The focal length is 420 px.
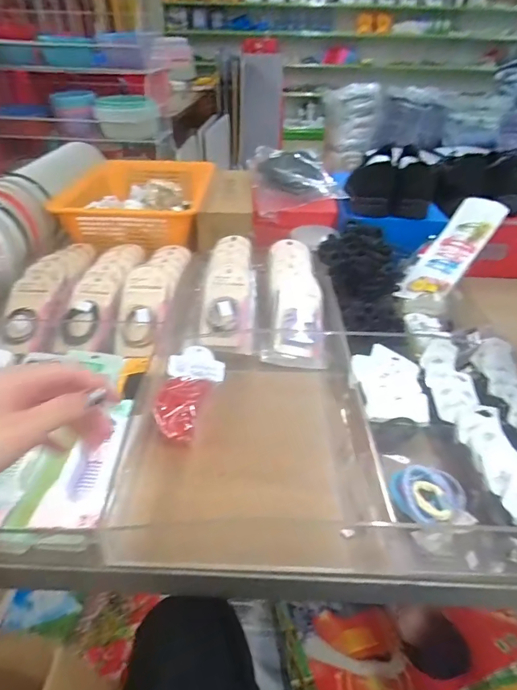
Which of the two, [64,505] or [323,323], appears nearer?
[64,505]

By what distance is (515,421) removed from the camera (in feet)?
1.62

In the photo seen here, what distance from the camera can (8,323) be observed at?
0.62m

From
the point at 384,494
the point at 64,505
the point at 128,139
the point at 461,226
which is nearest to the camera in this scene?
the point at 64,505

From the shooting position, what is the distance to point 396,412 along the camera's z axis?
0.49m

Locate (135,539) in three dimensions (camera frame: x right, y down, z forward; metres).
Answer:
(-0.115, 0.181, 0.394)

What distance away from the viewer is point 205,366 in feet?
1.85

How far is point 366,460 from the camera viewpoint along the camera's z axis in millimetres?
450

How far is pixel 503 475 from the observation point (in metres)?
0.40

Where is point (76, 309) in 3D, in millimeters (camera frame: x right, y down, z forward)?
(-274, -53, 636)

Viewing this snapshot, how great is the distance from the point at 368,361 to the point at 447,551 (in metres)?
0.23

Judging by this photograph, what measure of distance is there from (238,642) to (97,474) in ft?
0.88

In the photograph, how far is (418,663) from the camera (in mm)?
796

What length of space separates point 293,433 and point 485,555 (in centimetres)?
23.0

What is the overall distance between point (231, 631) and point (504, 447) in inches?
14.29

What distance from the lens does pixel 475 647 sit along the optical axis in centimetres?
81.3

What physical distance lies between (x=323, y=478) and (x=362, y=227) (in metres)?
0.42

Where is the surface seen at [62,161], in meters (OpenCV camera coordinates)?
(-0.509, -0.475, 1.102)

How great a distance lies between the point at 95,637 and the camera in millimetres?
825

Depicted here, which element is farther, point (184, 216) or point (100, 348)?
point (184, 216)

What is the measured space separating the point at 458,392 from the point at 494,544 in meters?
0.20

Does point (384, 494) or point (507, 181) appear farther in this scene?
point (507, 181)

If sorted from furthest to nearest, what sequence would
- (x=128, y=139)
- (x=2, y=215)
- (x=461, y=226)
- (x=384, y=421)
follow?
1. (x=128, y=139)
2. (x=461, y=226)
3. (x=2, y=215)
4. (x=384, y=421)
